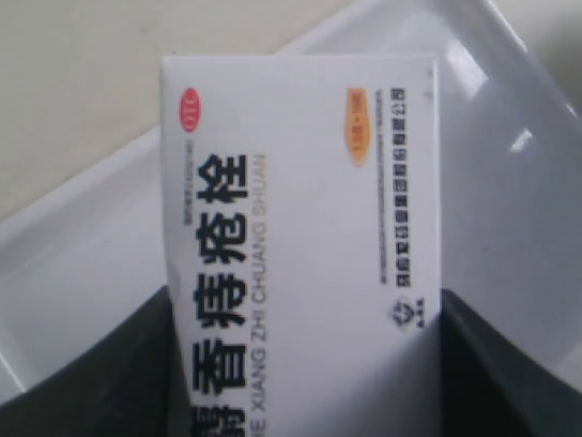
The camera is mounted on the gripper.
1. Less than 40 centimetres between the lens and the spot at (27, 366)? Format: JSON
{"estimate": true}
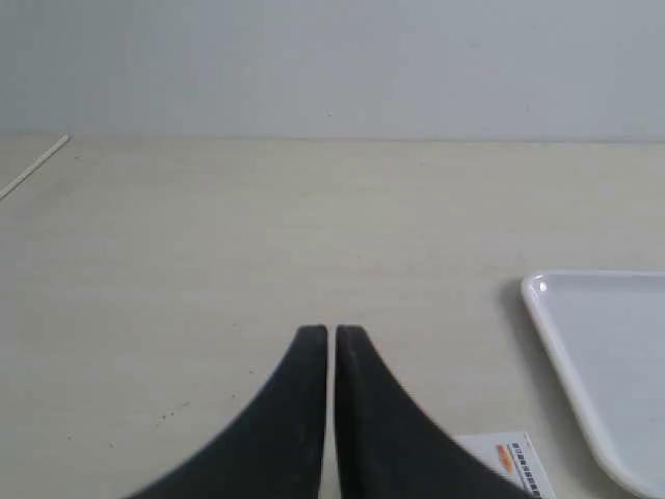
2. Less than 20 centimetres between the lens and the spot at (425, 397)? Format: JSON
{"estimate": false}
